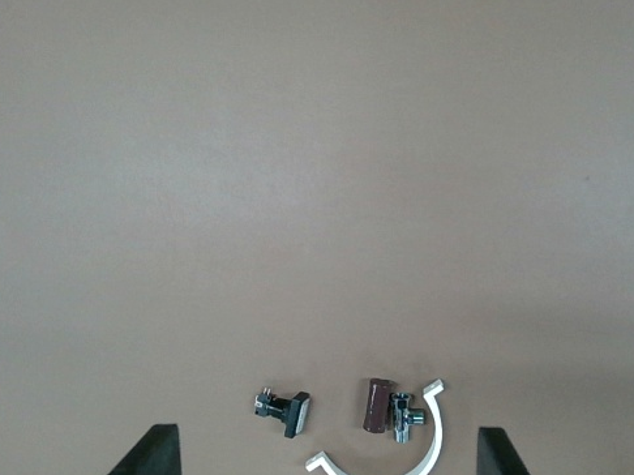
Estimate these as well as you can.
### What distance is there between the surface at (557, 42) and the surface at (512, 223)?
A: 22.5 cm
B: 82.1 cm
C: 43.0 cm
A: 22.5 cm

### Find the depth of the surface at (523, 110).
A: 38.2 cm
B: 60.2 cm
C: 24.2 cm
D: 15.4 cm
B: 60.2 cm

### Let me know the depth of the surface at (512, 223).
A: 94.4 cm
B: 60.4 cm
B: 60.4 cm

